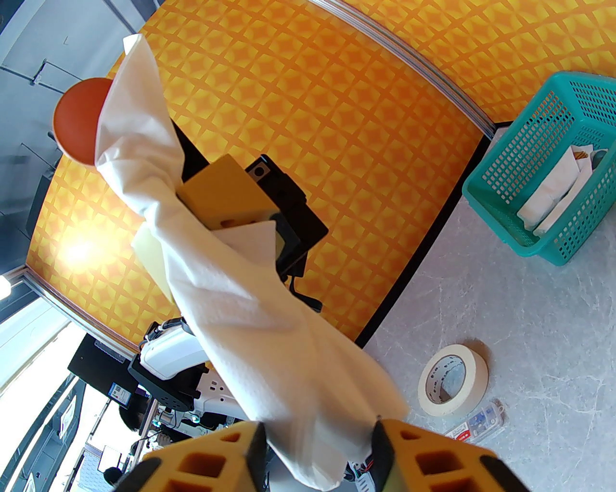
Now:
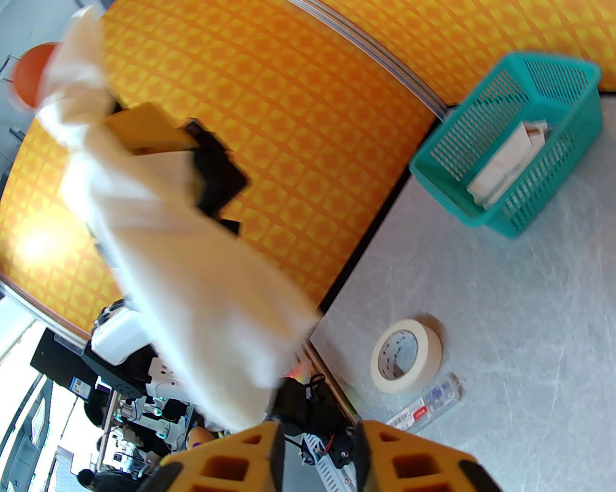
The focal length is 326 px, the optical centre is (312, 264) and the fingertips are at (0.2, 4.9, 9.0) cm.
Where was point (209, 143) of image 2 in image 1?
[282, 187]
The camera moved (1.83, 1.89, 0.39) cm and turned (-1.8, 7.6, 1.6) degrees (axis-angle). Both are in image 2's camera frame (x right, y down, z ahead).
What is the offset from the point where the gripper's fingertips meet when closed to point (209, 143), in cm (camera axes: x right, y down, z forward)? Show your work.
Match in image 1: (282, 187)
Lens distortion: too large to triangulate
Depth by eye ≈ 18.0 cm
Right of the camera ≈ -6.3 cm
Down from the camera ≈ -7.4 cm
Offset = (right, down, depth) - fingertips = (-6.3, -7.4, 18.0) - (0.2, 4.9, 9.0) = (-6.5, -12.3, 9.0) cm
Is that point where the fingertips would close? no
